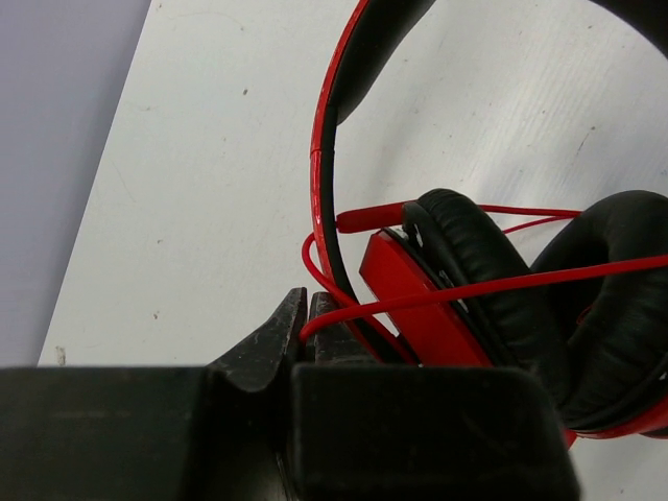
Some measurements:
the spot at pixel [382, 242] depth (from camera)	5.9 in.
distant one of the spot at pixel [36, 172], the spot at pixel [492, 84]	The spot at pixel [36, 172].
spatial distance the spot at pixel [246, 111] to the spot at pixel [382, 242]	13.6 in.
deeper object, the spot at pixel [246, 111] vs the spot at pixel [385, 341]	The spot at pixel [246, 111].
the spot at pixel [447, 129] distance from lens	13.2 in.
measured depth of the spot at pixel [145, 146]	20.6 in.
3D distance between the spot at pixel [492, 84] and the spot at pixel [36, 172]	21.4 in.
